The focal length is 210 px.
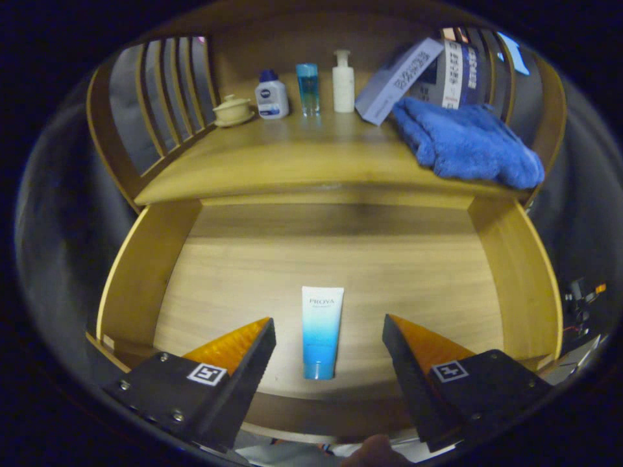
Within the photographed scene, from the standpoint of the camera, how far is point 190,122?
0.317 meters

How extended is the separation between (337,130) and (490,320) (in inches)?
15.67

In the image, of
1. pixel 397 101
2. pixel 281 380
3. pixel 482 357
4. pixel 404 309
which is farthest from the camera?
pixel 397 101

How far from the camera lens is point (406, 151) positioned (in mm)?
237

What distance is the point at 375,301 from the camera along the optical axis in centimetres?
23.2

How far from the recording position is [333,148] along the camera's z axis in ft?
0.822

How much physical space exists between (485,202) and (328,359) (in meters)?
0.339

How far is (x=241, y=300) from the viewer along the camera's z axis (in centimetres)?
24.7

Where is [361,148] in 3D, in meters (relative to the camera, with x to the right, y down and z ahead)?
(0.062, -0.126, 0.247)

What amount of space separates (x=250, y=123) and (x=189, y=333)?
44.9 centimetres

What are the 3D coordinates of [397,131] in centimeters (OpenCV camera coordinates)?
(13.5, -19.2, 28.9)

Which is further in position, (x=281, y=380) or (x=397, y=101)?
(x=397, y=101)

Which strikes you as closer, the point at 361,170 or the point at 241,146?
the point at 361,170

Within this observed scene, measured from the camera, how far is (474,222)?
0.942 feet

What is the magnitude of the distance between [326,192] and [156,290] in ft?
1.054

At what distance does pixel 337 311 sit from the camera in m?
0.217

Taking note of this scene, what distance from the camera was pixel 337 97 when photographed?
35.4cm

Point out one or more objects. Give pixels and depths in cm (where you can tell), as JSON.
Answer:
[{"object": "tube", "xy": [321, 332], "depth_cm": 20.0}, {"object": "small cream lidded jar", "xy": [233, 110], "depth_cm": 34.6}, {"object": "clear blue bottle", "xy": [307, 88]}, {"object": "fluffy blue towel", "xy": [469, 143], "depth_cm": 14.9}, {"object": "tall white pump bottle", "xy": [343, 82]}, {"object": "blue cap", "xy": [268, 76]}]
